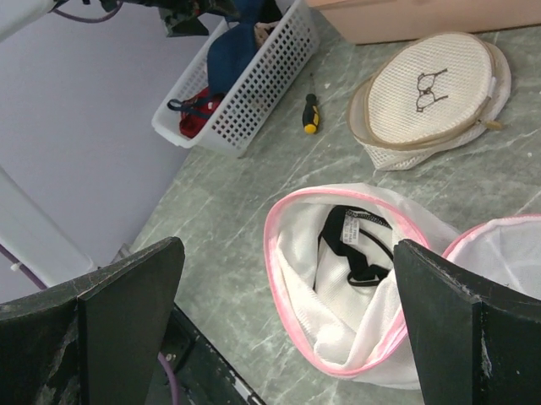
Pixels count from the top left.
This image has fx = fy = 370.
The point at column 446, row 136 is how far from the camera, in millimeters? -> I'd estimate 370 mm.
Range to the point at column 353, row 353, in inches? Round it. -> About 11 in.
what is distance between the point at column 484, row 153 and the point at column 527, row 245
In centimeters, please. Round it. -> The distance is about 13 cm.
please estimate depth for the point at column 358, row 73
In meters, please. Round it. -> Depth: 0.56 m.
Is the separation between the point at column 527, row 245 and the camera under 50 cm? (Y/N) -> Y
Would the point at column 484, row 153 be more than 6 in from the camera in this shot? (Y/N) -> Y
